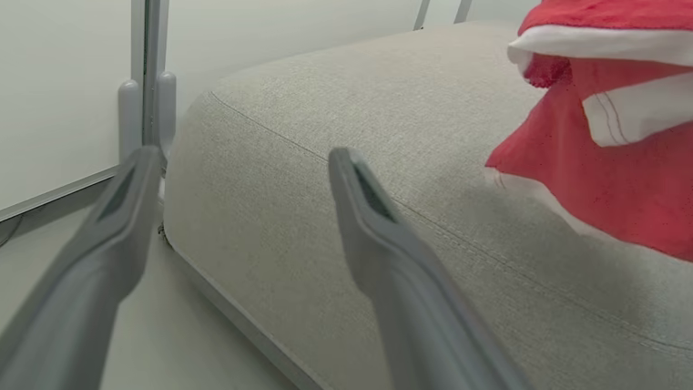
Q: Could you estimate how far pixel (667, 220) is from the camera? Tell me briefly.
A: It's about 268 mm away.
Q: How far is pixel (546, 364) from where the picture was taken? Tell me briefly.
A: Approximately 338 mm.
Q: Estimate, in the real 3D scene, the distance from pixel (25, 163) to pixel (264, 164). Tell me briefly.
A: About 419 mm, straight-line.
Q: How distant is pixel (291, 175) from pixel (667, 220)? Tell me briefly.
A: About 270 mm, straight-line.
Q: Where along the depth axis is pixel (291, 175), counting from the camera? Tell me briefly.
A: It's about 425 mm away.
